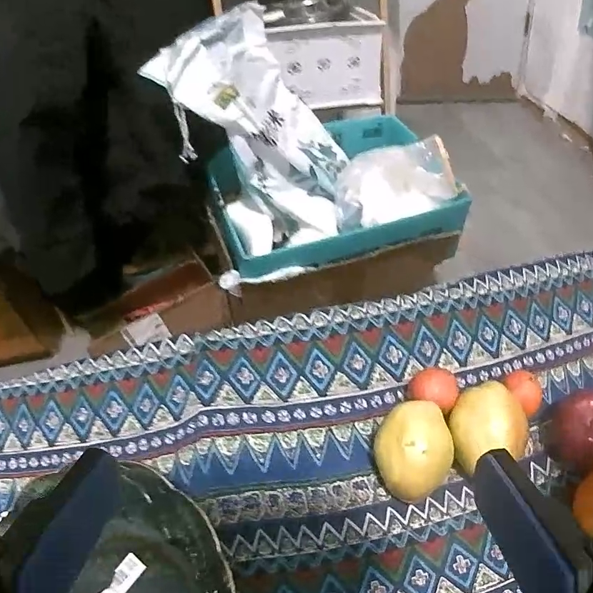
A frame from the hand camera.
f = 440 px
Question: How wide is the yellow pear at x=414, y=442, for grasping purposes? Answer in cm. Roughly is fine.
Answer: About 6 centimetres.

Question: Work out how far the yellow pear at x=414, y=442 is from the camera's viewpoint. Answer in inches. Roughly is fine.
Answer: About 12 inches.

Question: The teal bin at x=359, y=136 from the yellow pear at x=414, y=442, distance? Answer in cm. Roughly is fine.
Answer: About 59 centimetres.

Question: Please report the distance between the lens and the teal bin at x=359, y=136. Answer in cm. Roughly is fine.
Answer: About 72 centimetres.

